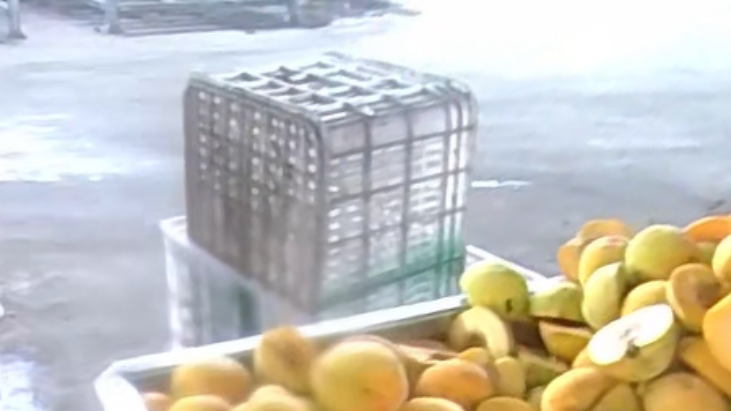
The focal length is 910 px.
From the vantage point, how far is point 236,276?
130.6cm

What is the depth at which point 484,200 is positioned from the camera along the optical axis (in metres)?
2.676

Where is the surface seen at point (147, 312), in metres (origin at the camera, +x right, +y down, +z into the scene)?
(-0.407, 0.199, 1.684)

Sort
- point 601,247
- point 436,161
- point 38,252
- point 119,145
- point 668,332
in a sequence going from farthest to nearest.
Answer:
point 119,145
point 38,252
point 436,161
point 601,247
point 668,332

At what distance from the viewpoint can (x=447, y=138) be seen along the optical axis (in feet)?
4.314

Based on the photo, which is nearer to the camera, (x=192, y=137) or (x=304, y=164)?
(x=304, y=164)

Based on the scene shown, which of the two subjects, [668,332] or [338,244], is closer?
[668,332]

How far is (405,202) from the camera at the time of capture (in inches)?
51.91

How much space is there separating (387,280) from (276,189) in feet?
0.716

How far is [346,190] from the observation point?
1206mm

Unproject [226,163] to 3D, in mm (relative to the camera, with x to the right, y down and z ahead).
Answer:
(-208, -63, 1349)

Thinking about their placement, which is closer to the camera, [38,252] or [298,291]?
[298,291]

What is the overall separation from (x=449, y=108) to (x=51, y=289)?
1.021 metres

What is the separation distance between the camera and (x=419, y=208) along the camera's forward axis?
52.48 inches

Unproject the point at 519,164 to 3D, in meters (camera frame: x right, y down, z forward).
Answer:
(0.479, -0.128, 2.859)

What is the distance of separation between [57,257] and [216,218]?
0.791 meters

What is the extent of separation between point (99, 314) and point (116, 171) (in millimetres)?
969

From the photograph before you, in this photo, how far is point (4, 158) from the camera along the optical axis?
104.27 inches

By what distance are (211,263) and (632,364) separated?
0.780 m

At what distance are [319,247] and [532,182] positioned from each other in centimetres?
163.8

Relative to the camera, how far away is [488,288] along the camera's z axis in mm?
808

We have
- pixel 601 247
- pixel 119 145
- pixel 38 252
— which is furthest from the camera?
pixel 119 145

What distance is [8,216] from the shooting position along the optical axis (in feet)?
7.612
